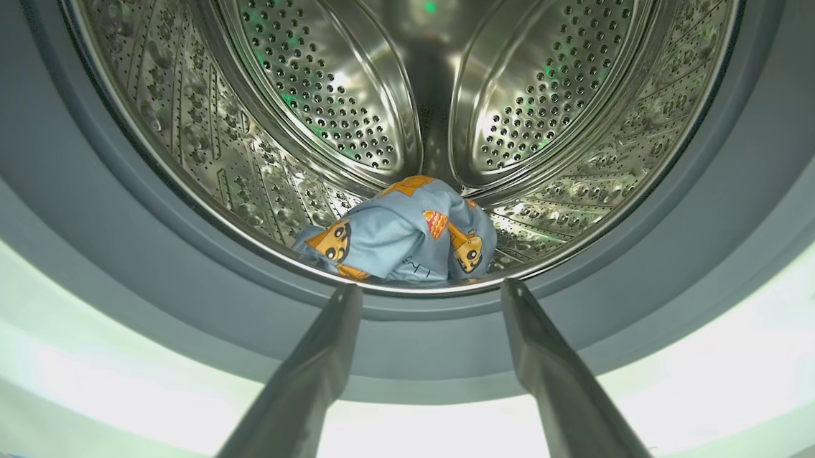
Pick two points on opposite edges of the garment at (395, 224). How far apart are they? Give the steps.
True size ~ 7.2 cm
Edges: (393, 279), (397, 183)
Size in pixels = sqrt((397 - 393)**2 + (279 - 183)**2) = 96 px
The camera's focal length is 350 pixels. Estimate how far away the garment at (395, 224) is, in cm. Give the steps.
Depth = focal length * true size / size in pixels = 350 * 7.2 / 96 = 26.2 cm
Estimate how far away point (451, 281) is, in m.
0.27
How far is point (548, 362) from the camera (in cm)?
7.5
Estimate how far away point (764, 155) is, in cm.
12.0
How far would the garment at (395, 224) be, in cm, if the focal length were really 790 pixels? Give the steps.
Depth = focal length * true size / size in pixels = 790 * 7.2 / 96 = 59.2 cm
